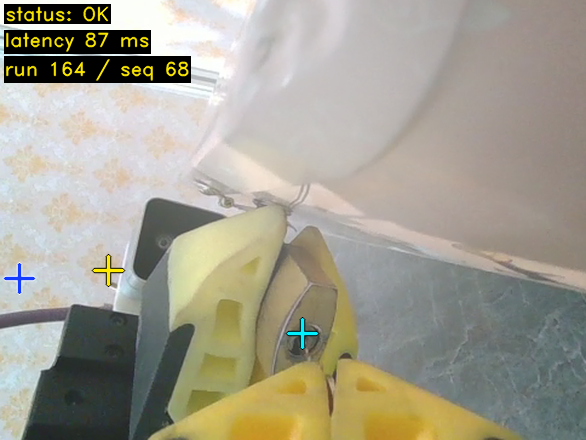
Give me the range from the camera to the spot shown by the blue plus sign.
About 71.6 centimetres from the camera.
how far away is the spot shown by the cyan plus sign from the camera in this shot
Maybe 12.1 centimetres.
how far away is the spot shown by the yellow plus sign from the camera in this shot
That's 74.9 centimetres.
